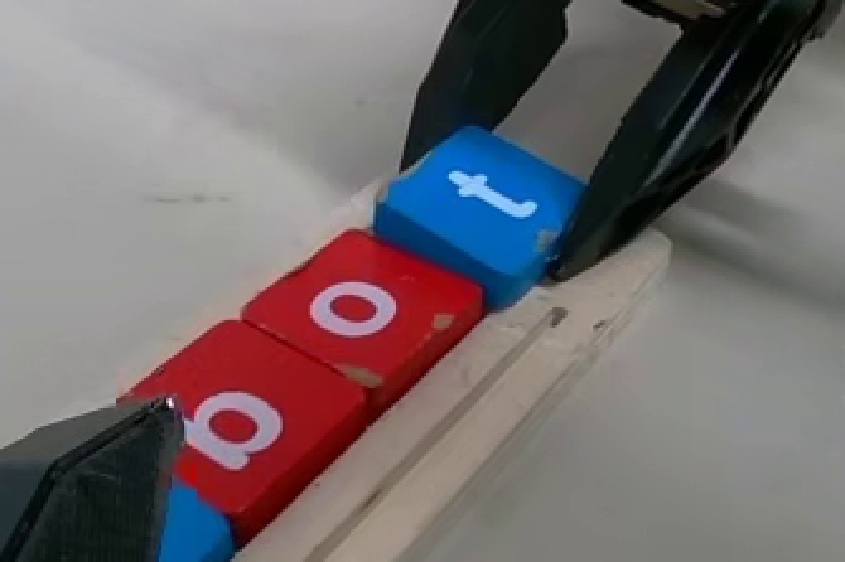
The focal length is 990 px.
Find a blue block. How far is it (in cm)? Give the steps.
Position in the image: (485, 210)
Edge pixels: (413, 169), (551, 254)
Size in pixels = sqrt((551 - 413)**2 + (254 - 169)**2) = 162 px
Real size ~ 3.2 cm
Depth = focal length * real size / size in pixels = 990 * 3.2 / 162 = 19.6 cm
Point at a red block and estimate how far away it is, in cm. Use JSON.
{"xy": [369, 306], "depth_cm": 17.4}
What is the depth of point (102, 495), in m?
0.082
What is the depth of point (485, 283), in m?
0.179
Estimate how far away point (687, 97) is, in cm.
18.1
